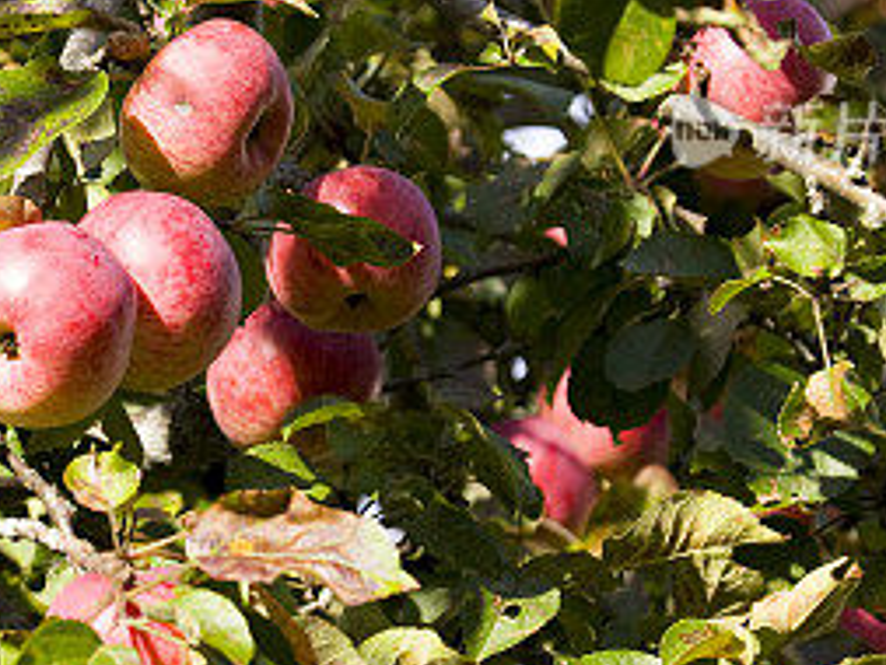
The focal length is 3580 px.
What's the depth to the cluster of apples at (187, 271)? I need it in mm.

Around 1245 millimeters.

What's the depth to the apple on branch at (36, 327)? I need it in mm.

Around 1189 millimeters.

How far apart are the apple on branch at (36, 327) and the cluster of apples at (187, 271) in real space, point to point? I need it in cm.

Around 7.5 centimeters.

